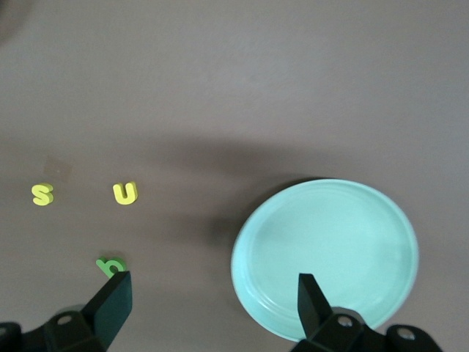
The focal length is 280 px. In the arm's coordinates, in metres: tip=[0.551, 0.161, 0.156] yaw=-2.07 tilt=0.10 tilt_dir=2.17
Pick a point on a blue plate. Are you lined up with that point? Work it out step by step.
Blue plate: pixel (334, 230)
Spot straight below the gripper: (231, 201)
Offset right in the picture ≈ 0.117 m
Offset up in the picture ≈ -0.032 m
Picture right, in the arm's axes = (cos(yaw), sin(yaw)) = (cos(-2.07), sin(-2.07)) = (-0.479, -0.878)
Picture up, in the arm's axes = (-sin(yaw), cos(yaw)) = (0.878, -0.479)
Move = offset right × picture right + offset up × picture up = 0.117 × (-0.479, -0.878) + (-0.032) × (0.878, -0.479) = (-0.084, -0.087) m
Goal = tip + move = (0.551, 0.161) + (-0.084, -0.087) = (0.467, 0.074) m
Length of the move = √((-0.084)² + (-0.087)²) = 0.121 m
Lined up (within 0.02 m)? 0.121 ≥ 0.02, so no
